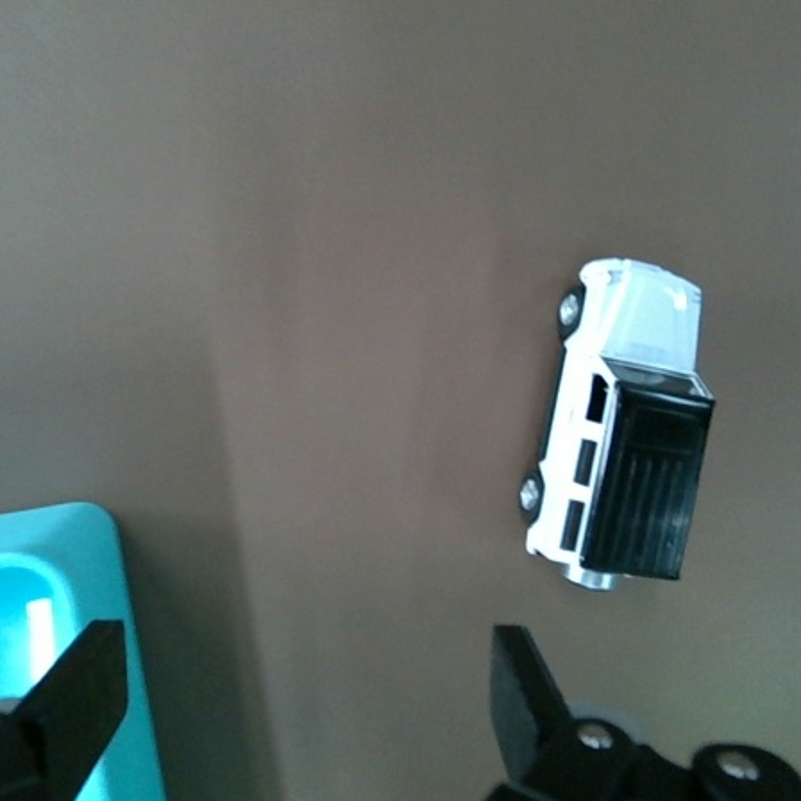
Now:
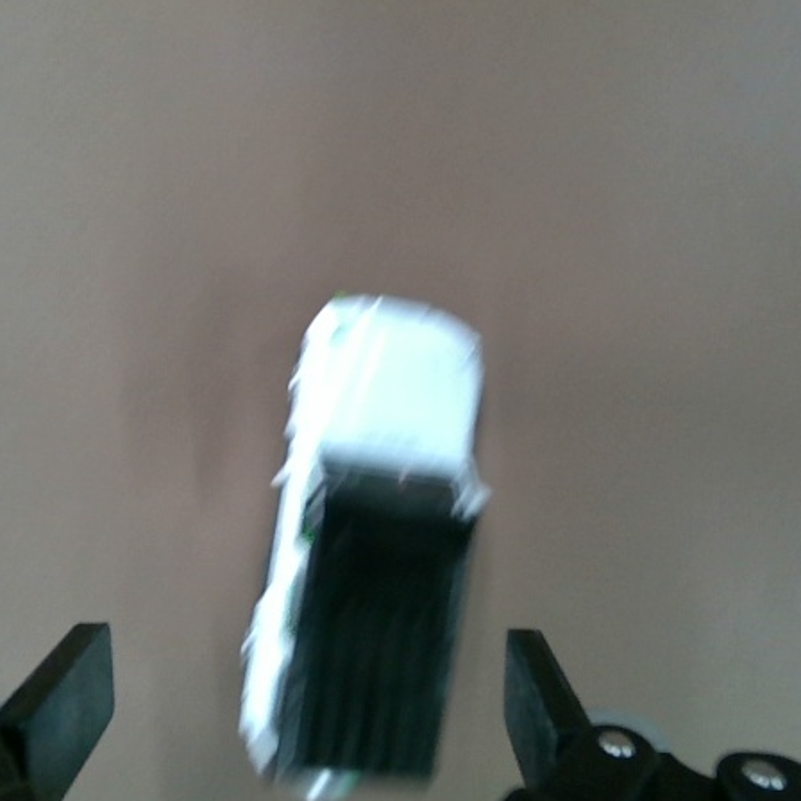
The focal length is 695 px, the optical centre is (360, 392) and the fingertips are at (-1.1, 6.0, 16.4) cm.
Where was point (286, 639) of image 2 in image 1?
[586, 482]
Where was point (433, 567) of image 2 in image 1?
[686, 439]
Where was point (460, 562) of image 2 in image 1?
[704, 436]
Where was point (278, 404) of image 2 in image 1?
[546, 329]
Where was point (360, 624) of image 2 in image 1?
[638, 474]
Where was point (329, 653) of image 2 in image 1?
[618, 491]
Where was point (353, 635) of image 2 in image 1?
[633, 481]
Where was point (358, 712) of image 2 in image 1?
[633, 533]
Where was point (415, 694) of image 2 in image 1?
[671, 522]
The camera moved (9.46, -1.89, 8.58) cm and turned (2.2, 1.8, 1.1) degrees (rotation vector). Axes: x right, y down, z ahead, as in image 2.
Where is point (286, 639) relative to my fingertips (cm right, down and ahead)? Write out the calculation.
In image 1: (586, 482)
Lens distortion: small
Corrected for the turn = (586, 482) rotated by (-2.2, -1.8, -1.1) degrees = (565, 504)
Shift in x = 565 - 286 = 279 px
Pixels from centre = 565 - 360 = 205 px
Depth = (focal length * move right - pixels from centre * move ahead) / shift = (695 * 9.46 - 205 * 8.58) / 279 = (6574.7 - 1758.9) / 279 = 4815.8 / 279 = 17.3 cm
Right of the camera = (x - centre x) * depth / focal length = (286 - 360) * 17.3 / 695 = -1.8 cm
Down from the camera = (y - centre y) * depth / focal length = (639 - 392) * 17.3 / 695 = 6.1 cm
Offset = (right, down, depth) - fingertips = (-1.8, 6.1, 17.3) - (-1.1, 6.0, 16.4) = (-0.7, 0.1, 0.9) cm
Between the fingers? maybe
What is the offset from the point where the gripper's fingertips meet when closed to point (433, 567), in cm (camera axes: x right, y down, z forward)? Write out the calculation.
In image 1: (686, 439)
Lens distortion: small
Corrected for the turn = (686, 439) rotated by (-2.2, -1.8, -1.1) degrees = (662, 459)
Shift in x = 662 - 433 = 229 px
Pixels from centre = 662 - 360 = 302 px
Depth = (focal length * move right - pixels from centre * move ahead) / shift = (695 * 9.46 - 302 * 8.58) / 229 = (6574.7 - 2591.16) / 229 = 3983.54 / 229 = 17.4 cm
Right of the camera = (x - centre x) * depth / focal length = (433 - 360) * 17.4 / 695 = 1.8 cm
Down from the camera = (y - centre y) * depth / focal length = (567 - 392) * 17.4 / 695 = 4.4 cm
Offset = (right, down, depth) - fingertips = (1.8, 4.4, 17.4) - (-1.1, 6.0, 16.4) = (2.9, -1.6, 1.0) cm
Between the fingers? maybe
